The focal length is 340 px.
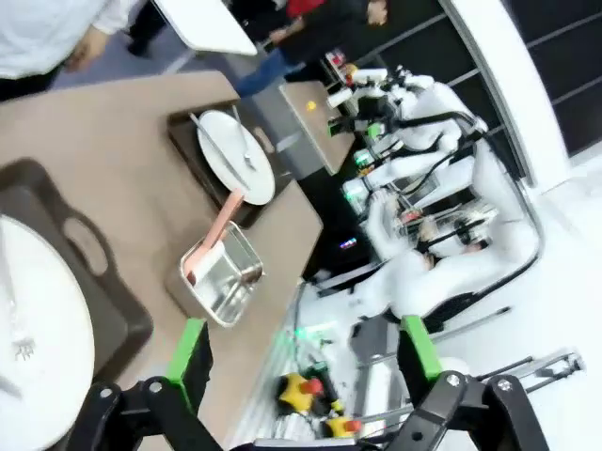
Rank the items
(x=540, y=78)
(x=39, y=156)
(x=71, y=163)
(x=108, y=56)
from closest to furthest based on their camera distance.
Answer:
1. (x=39, y=156)
2. (x=71, y=163)
3. (x=108, y=56)
4. (x=540, y=78)

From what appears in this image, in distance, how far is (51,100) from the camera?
1.333 feet

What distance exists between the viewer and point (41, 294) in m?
0.298

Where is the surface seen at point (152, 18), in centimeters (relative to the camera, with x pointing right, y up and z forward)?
(-100.3, 144.7, 186.0)

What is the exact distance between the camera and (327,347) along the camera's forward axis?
1027 mm

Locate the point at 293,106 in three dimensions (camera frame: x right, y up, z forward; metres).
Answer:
(-0.034, 0.685, 1.804)

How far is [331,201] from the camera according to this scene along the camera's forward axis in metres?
2.074

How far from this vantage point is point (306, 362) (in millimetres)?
956

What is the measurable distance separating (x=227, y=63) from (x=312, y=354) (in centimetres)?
296.5

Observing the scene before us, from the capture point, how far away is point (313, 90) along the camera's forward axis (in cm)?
235.8

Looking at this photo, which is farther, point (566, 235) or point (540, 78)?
point (540, 78)

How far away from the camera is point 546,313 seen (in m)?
2.518

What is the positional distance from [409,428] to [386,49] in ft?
15.667

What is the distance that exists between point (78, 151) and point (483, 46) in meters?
4.550

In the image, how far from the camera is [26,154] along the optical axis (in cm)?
34.7

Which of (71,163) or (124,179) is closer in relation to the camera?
(71,163)

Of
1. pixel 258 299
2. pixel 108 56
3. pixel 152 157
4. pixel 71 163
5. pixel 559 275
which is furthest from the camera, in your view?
pixel 559 275

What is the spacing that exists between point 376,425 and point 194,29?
148.7 centimetres

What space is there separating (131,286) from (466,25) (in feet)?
15.124

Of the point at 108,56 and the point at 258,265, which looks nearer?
the point at 258,265

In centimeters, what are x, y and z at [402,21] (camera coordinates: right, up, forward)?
(134.1, 275.9, 377.5)

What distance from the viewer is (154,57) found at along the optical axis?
2.155 metres

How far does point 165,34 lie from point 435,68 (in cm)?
334.9
